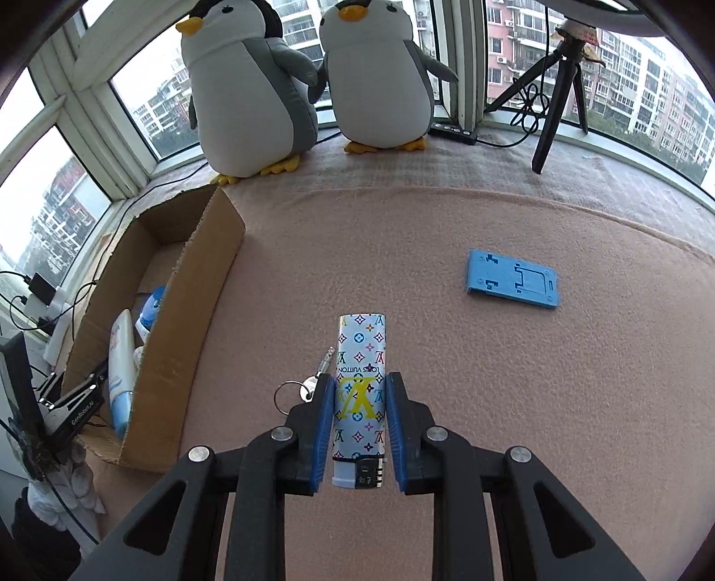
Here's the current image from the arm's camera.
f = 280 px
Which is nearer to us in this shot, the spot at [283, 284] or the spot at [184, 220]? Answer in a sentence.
Of the spot at [283, 284] and the spot at [184, 220], the lower depth value goes to the spot at [283, 284].
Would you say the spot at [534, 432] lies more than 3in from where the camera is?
yes
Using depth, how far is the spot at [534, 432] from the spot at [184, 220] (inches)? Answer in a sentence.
The spot at [184, 220] lies at a distance from the spot at [534, 432] of about 15.3in.
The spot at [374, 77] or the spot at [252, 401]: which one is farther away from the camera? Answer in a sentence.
Of the spot at [374, 77] and the spot at [252, 401], the one sitting further away is the spot at [374, 77].
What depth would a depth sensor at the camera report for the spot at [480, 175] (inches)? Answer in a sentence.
The distance between the lens and the spot at [480, 175] is 10.1in.
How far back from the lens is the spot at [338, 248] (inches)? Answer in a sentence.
From the viewpoint of this photo, the spot at [338, 248] is 9.3in away.
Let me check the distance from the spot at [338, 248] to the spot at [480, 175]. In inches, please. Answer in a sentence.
The distance from the spot at [338, 248] to the spot at [480, 175] is 7.1in.
